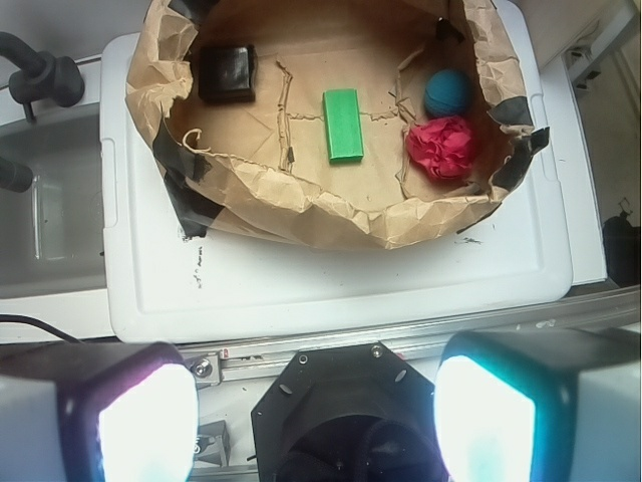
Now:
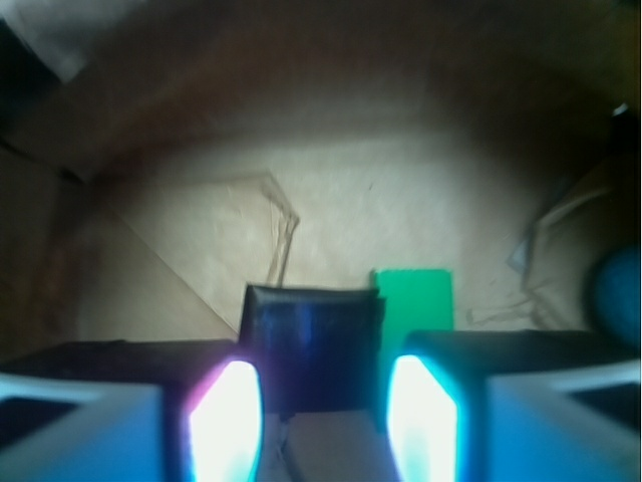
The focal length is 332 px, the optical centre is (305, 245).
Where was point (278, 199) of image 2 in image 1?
[283, 68]
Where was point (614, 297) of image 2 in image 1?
[429, 95]
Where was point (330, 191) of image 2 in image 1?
[308, 64]
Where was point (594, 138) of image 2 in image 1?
[430, 35]
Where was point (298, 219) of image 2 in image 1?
[293, 76]
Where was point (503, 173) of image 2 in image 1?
[387, 53]
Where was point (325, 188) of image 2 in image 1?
[305, 62]
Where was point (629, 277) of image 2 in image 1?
[434, 85]
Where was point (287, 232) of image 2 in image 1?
[288, 82]
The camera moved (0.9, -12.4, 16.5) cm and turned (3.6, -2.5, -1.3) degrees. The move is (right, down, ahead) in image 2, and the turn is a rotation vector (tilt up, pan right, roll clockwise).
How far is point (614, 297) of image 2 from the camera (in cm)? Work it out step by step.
In image 1: (429, 95)
Lens distortion: too large to triangulate
Estimated depth ~ 10.6 cm
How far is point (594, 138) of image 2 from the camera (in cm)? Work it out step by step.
In image 1: (430, 35)
Lens distortion: too large to triangulate
Estimated depth ~ 12.7 cm
